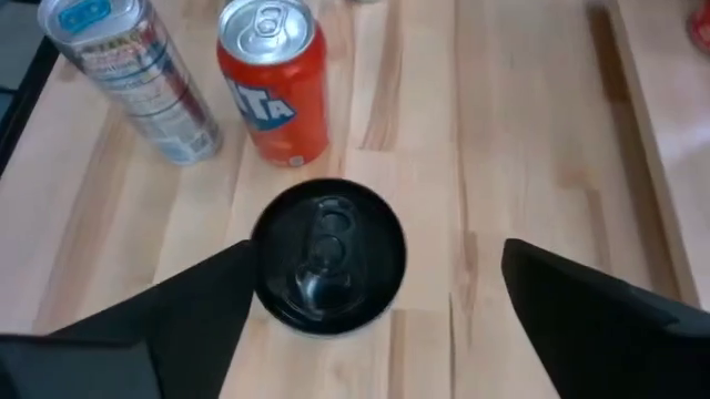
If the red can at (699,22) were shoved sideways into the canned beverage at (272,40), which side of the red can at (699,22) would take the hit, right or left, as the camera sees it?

left

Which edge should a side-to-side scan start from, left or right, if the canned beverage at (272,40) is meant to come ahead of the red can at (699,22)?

left

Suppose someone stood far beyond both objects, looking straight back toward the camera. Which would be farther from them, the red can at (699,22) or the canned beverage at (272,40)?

the canned beverage

